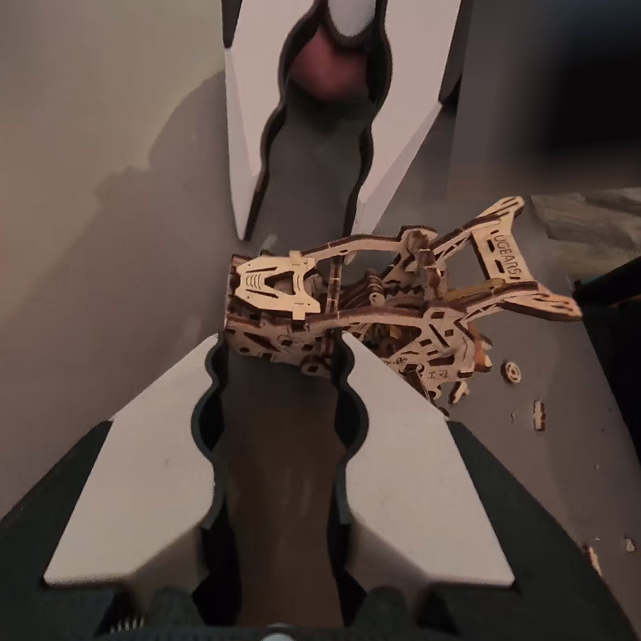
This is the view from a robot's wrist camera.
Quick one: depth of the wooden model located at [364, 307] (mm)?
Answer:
140
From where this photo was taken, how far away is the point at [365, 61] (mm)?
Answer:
211
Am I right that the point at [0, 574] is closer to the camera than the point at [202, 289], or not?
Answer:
yes
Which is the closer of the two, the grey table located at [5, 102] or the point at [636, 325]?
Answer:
grey table located at [5, 102]
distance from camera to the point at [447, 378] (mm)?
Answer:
165
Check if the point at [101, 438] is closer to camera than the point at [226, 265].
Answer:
yes
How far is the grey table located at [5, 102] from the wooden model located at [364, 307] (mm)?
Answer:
154
